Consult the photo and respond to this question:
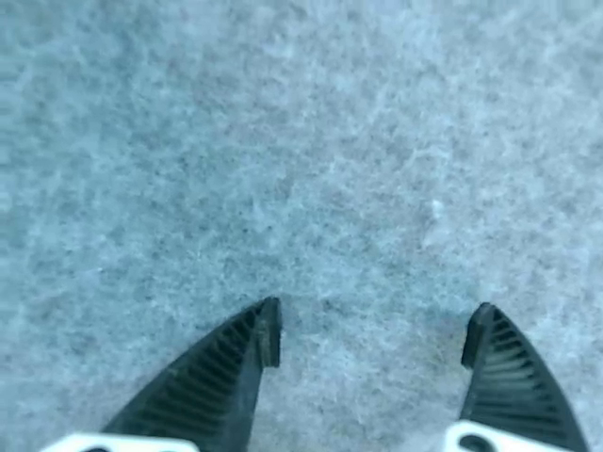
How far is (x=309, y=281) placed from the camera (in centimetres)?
11.8

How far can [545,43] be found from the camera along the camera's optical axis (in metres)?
0.115

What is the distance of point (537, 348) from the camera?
12.6 centimetres

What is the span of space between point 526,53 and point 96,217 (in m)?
0.123

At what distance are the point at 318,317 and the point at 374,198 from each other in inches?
1.46

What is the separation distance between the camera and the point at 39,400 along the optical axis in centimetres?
11.7

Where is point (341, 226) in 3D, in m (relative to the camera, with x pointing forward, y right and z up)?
(0.117, 0.008, 0.000)

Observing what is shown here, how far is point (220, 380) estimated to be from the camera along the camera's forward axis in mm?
92

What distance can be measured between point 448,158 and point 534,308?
0.051 m

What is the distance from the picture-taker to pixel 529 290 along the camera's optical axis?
0.123m

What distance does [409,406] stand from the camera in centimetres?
12.5

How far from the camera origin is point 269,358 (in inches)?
4.36

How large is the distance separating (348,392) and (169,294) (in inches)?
2.28

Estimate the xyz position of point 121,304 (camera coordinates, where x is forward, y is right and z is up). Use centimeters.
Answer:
(11.5, -5.2, -2.1)

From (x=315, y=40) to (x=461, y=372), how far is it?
0.102 metres

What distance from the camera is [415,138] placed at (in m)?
0.116

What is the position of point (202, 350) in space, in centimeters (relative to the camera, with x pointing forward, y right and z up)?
(9.8, -2.6, -2.9)

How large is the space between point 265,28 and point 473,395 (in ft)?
0.324
